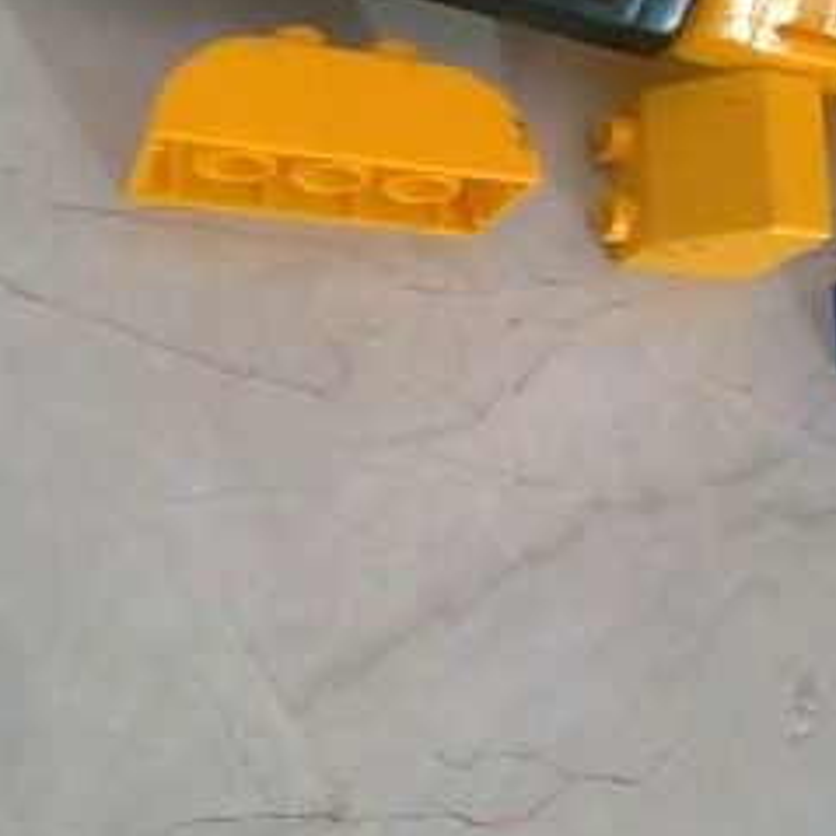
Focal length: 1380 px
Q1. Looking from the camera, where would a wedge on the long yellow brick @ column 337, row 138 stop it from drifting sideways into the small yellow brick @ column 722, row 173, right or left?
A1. right

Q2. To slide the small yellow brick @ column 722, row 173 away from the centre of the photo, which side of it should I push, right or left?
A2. left

